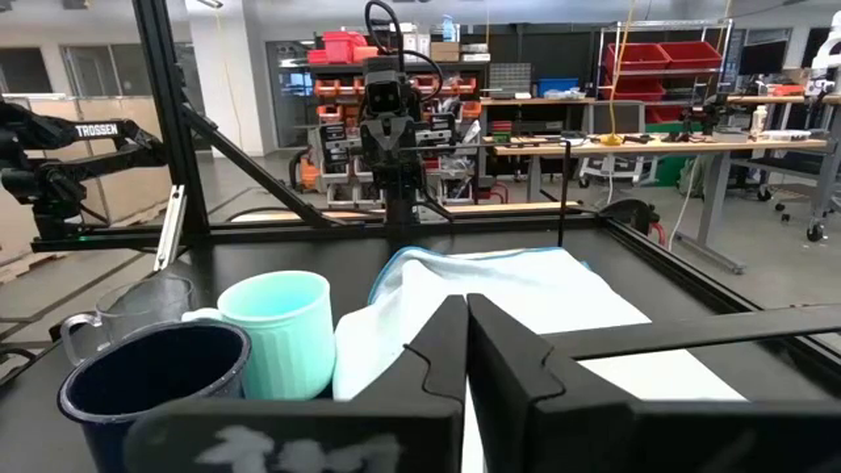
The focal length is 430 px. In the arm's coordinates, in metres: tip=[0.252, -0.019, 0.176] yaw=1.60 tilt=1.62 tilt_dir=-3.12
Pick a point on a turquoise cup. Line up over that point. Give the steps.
Turquoise cup: at (276, 302)
Going straight down, the gripper lands: below the image
Offset right in the image ≈ -0.147 m
Offset up in the image ≈ 0.243 m
Image right, in the arm's axes = (cos(yaw), sin(yaw)) = (cos(1.60), sin(1.60)) = (-0.029, 1.000)
Image up, in the arm's axes = (-sin(yaw), cos(yaw)) = (-1.000, -0.029)
Move = offset right × image right + offset up × image up = -0.147 × (-0.029, 1.000) + 0.243 × (-1.000, -0.029) = (-0.239, -0.154) m
New position = tip + move = (0.252, -0.019) + (-0.239, -0.154) = (0.013, -0.173) m
Length of the move = √((-0.239)² + (-0.154)²) = 0.284 m
Lined up before moving (within 0.02 m)? 0.284 ≥ 0.02, so no
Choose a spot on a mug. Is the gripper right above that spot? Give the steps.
Mug: at (179, 360)
Going straight down, the gripper lands: below the image
Offset right in the image ≈ -0.194 m
Offset up in the image ≈ 0.167 m
Image right, in the arm's axes = (cos(yaw), sin(yaw)) = (cos(1.60), sin(1.60)) = (-0.029, 1.000)
Image up, in the arm's axes = (-sin(yaw), cos(yaw)) = (-1.000, -0.029)
Move = offset right × image right + offset up × image up = -0.194 × (-0.029, 1.000) + 0.167 × (-1.000, -0.029) = (-0.161, -0.199) m
New position = tip + move = (0.252, -0.019) + (-0.161, -0.199) = (0.091, -0.218) m
Length of the move = √((-0.161)² + (-0.199)²) = 0.256 m
Lined up (within 0.02 m)? 0.256 ≥ 0.02, so no
